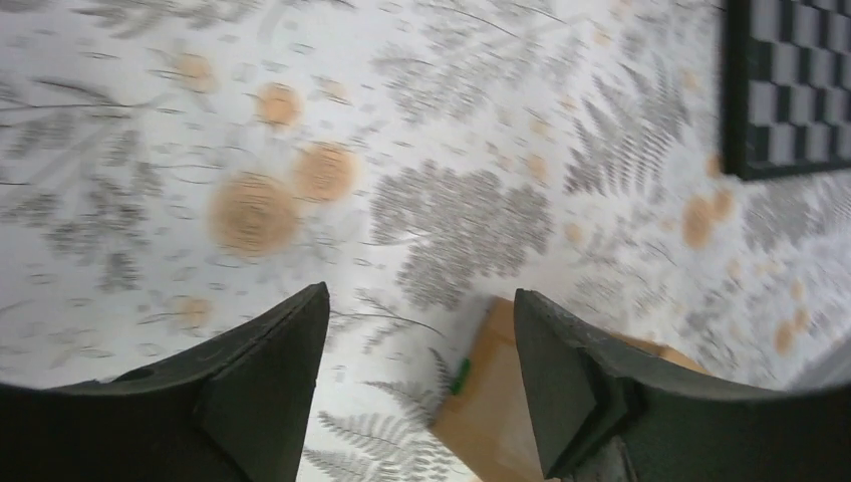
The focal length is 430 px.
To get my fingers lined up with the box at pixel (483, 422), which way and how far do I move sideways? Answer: 3 cm right
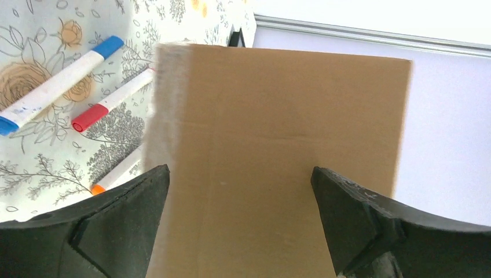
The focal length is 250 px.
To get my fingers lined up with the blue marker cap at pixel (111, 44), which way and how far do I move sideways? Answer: 12 cm left
